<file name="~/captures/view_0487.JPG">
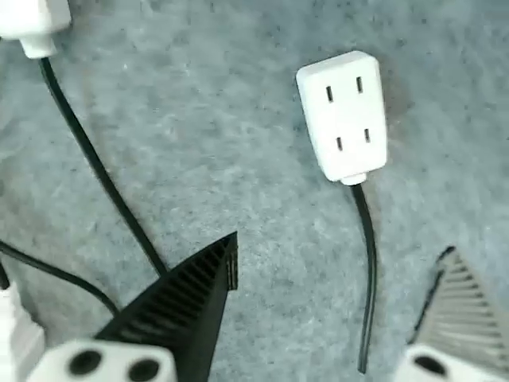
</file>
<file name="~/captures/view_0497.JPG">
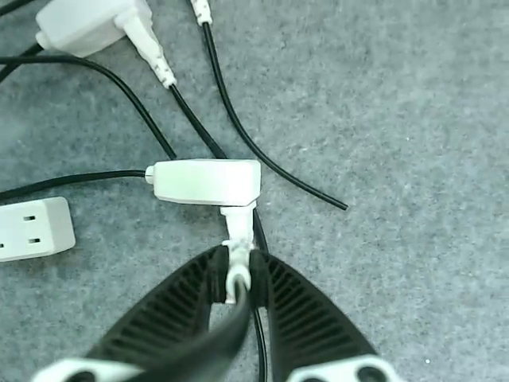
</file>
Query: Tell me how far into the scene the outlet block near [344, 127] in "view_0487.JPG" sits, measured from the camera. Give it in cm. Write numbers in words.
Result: Fifteen centimetres
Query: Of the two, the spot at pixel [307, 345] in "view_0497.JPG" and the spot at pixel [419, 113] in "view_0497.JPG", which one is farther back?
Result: The spot at pixel [419, 113] in "view_0497.JPG"
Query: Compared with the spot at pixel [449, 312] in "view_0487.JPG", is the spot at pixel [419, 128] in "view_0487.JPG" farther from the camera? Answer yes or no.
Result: Yes
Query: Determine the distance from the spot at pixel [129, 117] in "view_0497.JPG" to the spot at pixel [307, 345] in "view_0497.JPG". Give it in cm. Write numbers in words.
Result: Sixteen centimetres
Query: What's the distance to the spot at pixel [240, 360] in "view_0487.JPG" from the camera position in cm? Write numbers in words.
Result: Twenty-two centimetres
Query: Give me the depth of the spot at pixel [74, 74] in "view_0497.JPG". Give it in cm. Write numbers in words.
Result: Twenty centimetres
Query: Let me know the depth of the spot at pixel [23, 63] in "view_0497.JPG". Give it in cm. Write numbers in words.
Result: Eighteen centimetres
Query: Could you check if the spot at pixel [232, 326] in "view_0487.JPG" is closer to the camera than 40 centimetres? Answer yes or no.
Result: Yes
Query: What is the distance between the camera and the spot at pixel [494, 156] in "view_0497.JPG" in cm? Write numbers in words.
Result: Nineteen centimetres
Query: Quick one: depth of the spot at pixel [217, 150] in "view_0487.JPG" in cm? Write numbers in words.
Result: Seventeen centimetres
